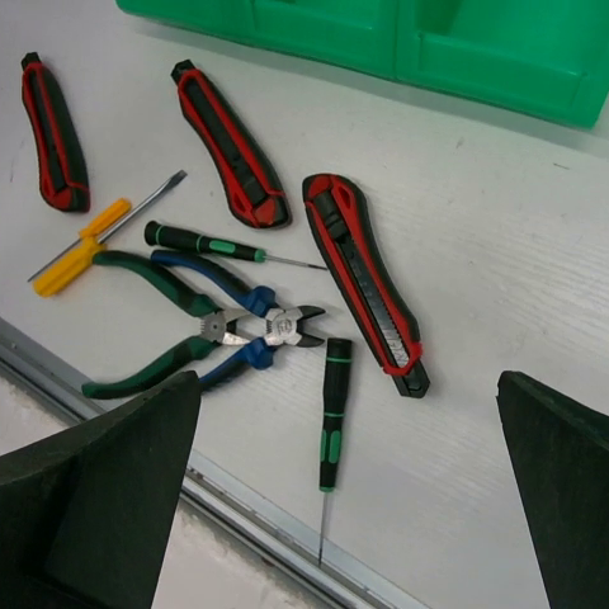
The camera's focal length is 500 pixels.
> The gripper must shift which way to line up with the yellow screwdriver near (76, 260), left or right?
Left
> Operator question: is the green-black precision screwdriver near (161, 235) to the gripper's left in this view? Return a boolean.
True
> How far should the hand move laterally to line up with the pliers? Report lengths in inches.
Left by 3.5 inches
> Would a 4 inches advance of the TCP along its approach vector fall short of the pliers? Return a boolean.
True
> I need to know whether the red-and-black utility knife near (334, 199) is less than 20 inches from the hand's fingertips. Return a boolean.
True
